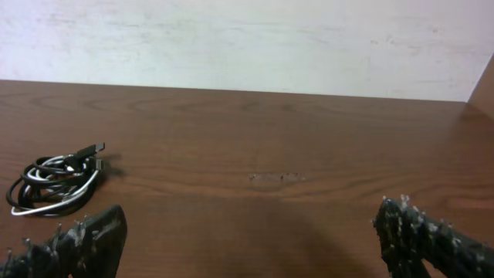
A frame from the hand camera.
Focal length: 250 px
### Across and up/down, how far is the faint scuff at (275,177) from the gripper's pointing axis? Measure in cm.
right: 4.3; down: 13.0

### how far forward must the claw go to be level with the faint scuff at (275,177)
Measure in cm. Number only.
23.2

